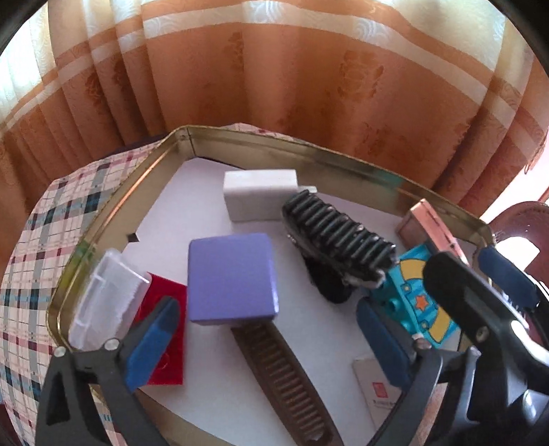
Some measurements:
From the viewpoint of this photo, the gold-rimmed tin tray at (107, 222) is 124 millimetres away.
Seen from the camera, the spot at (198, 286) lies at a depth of 85 millimetres.
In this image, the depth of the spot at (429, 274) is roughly 69 millimetres.
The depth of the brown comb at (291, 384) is 91 millimetres.
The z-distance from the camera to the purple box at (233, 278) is 88 millimetres.
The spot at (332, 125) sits 309 millimetres from the camera.
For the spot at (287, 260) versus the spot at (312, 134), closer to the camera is the spot at (287, 260).
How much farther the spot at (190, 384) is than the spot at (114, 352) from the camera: 46 millimetres.
